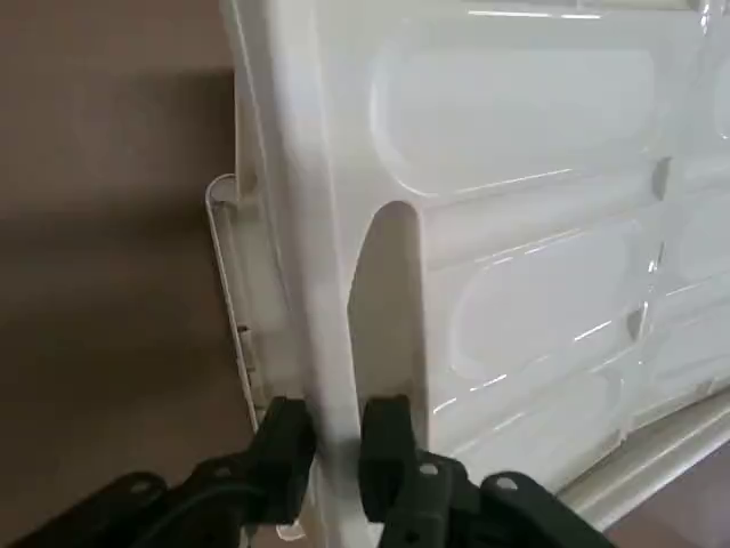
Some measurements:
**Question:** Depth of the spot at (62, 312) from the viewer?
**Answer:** 26.3 centimetres.

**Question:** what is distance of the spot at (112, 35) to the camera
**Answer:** 24.5 centimetres.

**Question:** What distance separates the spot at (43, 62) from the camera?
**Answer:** 23.5 centimetres.

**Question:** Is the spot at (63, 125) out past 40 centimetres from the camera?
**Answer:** No.

